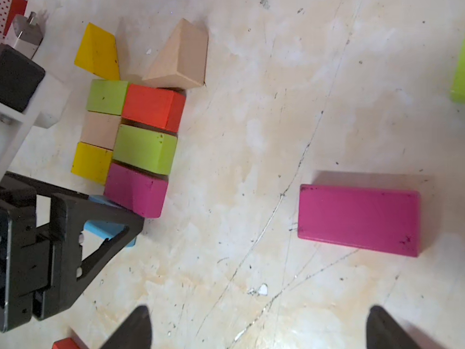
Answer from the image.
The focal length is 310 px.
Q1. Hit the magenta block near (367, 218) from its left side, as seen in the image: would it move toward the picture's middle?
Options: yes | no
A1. no

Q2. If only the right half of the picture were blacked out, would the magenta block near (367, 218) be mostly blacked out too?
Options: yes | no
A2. yes

